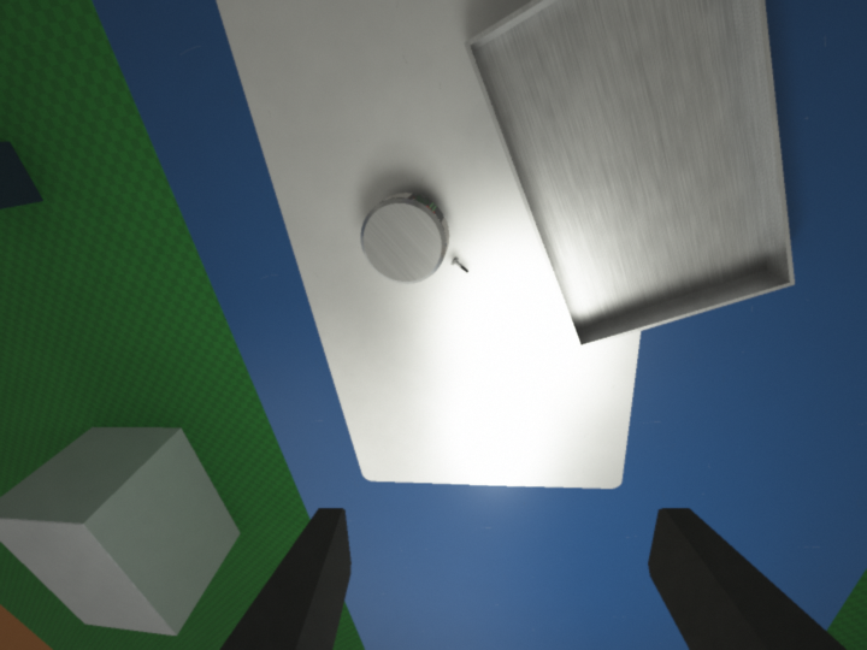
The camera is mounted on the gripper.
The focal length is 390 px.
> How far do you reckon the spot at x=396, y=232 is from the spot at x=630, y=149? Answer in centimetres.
21.7 cm
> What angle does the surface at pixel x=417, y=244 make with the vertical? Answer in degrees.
90°
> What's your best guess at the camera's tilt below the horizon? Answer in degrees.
60°
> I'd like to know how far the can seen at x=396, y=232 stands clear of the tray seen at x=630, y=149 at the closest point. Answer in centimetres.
7.5 cm
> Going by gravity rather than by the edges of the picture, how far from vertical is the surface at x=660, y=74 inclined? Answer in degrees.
90°
